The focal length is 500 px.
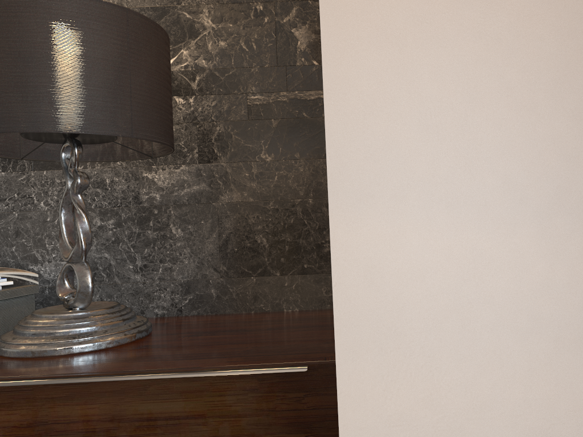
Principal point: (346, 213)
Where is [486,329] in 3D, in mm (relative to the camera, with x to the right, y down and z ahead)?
(254, 210, 909)

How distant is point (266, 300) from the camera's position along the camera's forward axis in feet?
6.05

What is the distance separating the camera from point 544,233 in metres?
0.92

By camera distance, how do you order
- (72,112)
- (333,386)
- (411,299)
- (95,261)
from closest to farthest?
1. (411,299)
2. (333,386)
3. (72,112)
4. (95,261)

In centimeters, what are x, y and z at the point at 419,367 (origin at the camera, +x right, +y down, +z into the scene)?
(13, 28, 90)

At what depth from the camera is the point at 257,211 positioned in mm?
1850

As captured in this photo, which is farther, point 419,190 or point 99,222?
point 99,222

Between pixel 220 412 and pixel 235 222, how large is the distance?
83cm

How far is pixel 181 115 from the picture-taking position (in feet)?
6.07

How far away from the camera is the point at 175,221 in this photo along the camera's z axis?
1845mm

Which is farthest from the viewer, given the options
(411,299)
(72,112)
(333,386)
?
(72,112)

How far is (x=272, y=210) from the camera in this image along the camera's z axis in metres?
1.85

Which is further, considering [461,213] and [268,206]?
[268,206]

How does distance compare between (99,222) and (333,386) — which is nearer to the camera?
(333,386)

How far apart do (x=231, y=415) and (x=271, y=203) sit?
87 centimetres

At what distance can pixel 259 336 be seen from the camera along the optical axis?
1.45 m

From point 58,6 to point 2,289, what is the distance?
34.7 inches

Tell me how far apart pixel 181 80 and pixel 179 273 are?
713 mm

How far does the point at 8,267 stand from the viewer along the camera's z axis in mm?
1834

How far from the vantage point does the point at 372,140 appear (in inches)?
35.3

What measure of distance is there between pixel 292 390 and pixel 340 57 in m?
0.73

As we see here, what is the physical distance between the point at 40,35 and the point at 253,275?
3.25ft

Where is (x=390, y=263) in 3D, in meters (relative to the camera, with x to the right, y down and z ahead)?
(0.08, 0.09, 0.89)
